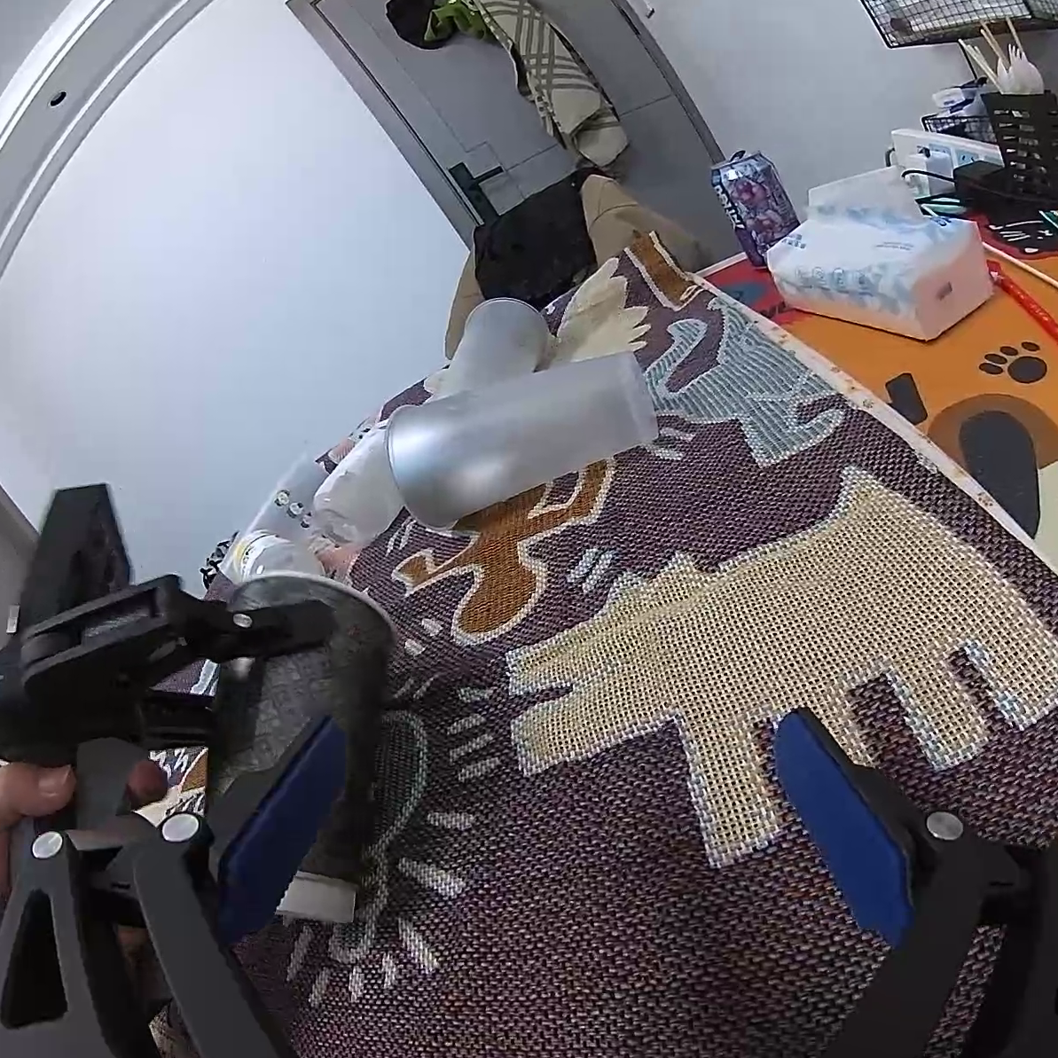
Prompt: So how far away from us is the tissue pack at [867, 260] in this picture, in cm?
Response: It's roughly 24.6 cm from the lens.

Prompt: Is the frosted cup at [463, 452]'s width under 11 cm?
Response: yep

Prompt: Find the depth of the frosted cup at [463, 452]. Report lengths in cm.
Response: It's roughly 31.1 cm from the lens.

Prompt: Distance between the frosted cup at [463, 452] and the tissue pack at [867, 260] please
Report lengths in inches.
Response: They're about 10.6 in apart.

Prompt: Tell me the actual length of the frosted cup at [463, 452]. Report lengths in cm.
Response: Around 15.6 cm, longest side.

